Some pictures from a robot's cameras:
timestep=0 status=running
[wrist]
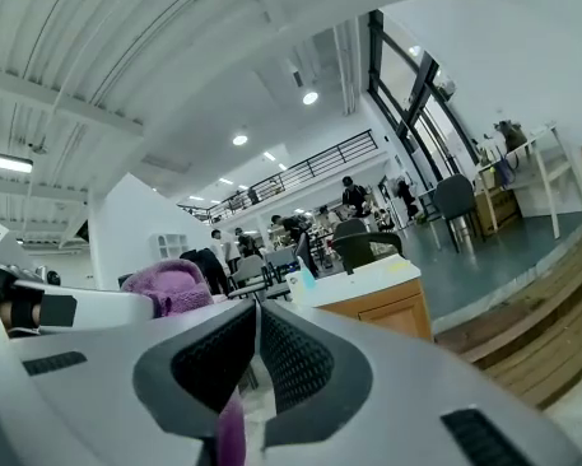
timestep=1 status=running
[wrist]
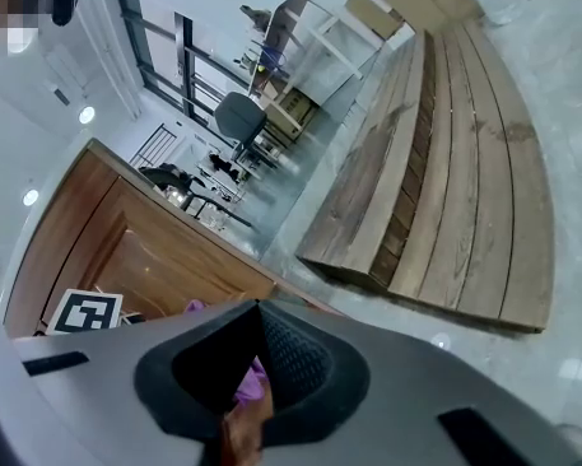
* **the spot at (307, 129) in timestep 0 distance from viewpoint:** 6.1 m
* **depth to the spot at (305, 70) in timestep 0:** 4.2 m
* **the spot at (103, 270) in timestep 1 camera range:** 0.2 m
